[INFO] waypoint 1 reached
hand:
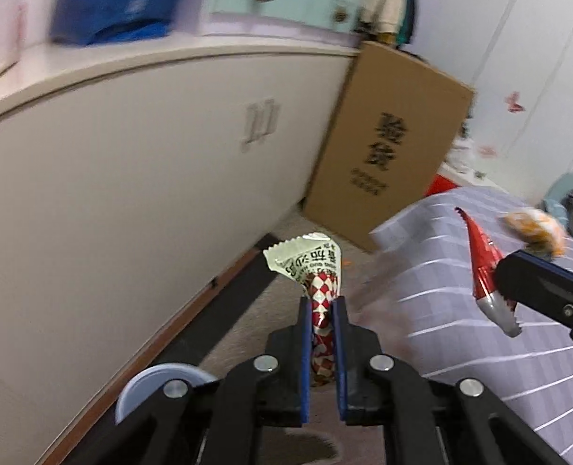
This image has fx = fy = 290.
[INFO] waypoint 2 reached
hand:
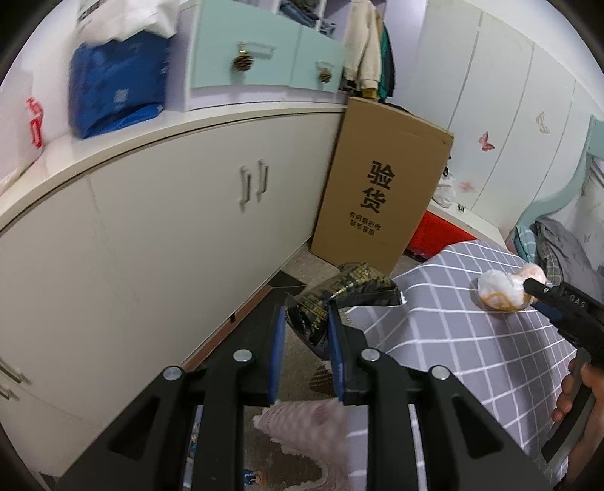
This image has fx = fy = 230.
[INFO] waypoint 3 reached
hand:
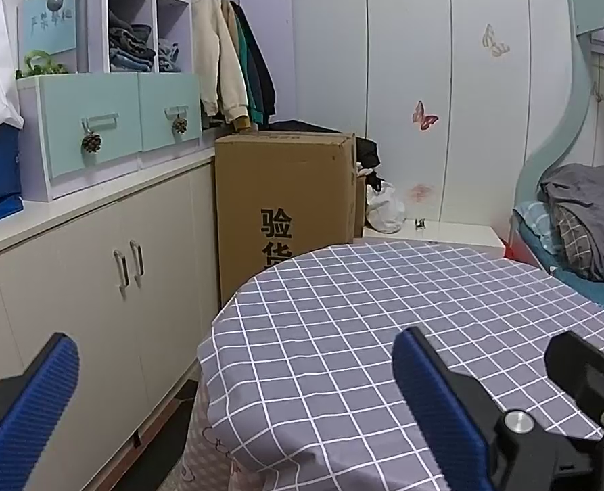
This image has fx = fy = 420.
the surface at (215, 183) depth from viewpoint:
1.421 meters.
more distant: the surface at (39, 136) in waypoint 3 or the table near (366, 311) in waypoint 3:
The surface at (39, 136) in waypoint 3.
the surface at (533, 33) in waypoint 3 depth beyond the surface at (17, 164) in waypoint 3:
0.758 meters.
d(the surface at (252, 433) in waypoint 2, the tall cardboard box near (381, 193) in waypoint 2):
1.030 meters.
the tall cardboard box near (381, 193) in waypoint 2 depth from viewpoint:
0.904 meters.
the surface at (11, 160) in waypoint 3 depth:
0.734 meters.
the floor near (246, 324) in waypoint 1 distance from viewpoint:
0.911 meters.
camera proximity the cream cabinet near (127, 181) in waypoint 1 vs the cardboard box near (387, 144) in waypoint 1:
The cream cabinet.
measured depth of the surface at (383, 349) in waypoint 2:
0.179 meters.
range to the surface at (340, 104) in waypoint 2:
0.834 meters.
